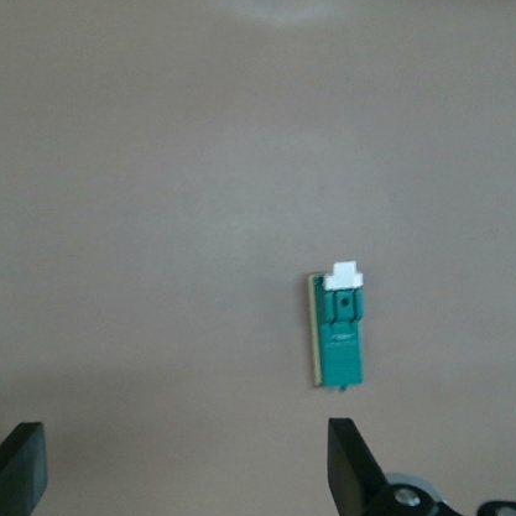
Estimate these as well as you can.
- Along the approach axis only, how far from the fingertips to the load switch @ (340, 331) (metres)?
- Projected onto the approach axis, the distance from the fingertips to the load switch @ (340, 331) comes to 0.336 metres.
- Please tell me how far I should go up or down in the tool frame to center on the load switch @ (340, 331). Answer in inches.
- In gripper coordinates, the vertical correction needed to align with the load switch @ (340, 331) is 2.1 inches down.
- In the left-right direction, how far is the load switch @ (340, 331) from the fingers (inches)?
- With respect to the gripper tips, the lateral displacement of the load switch @ (340, 331) is 5.4 inches to the right.
